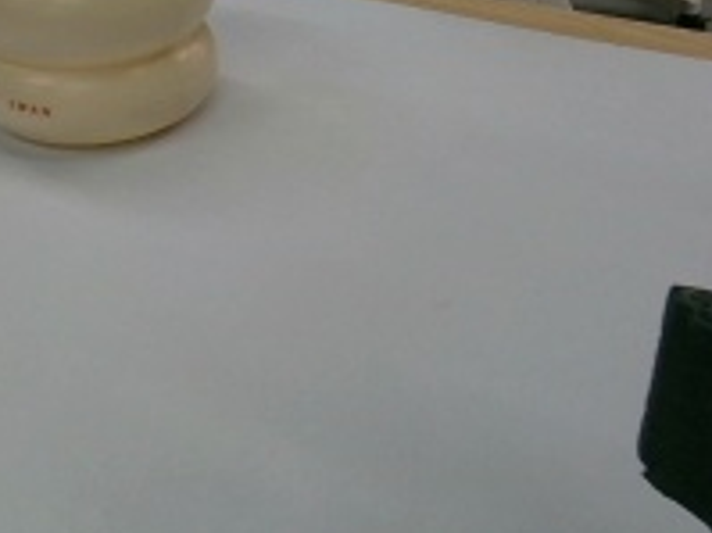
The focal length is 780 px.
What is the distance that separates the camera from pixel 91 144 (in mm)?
283

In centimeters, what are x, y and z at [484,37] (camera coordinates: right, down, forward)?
(6.1, -11.2, 39.6)

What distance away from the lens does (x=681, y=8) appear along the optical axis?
6.461ft

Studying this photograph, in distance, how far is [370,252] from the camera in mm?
251

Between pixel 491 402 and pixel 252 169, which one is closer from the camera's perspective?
pixel 491 402

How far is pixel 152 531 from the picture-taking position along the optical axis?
6.46 inches

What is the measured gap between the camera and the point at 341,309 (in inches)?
8.98

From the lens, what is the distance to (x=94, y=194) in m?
0.264

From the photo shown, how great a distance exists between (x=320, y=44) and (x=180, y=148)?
0.382 ft

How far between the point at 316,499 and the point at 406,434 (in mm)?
30

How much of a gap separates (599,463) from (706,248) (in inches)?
4.04

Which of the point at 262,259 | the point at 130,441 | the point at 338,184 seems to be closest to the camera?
the point at 130,441

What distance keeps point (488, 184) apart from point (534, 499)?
13.3cm

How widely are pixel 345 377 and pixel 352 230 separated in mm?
67

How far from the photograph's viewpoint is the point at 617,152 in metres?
0.312

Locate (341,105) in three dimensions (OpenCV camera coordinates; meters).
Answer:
(-0.007, -0.068, 0.330)

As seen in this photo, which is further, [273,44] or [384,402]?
[273,44]

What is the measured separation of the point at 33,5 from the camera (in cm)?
24.6

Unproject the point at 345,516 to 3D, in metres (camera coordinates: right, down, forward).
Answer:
(-0.003, 0.055, 0.174)

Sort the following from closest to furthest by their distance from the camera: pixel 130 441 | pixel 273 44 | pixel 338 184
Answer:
pixel 130 441, pixel 338 184, pixel 273 44

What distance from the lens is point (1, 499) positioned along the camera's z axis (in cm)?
16.5

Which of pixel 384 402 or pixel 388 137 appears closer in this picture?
pixel 384 402

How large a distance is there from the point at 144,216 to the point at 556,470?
0.149 meters
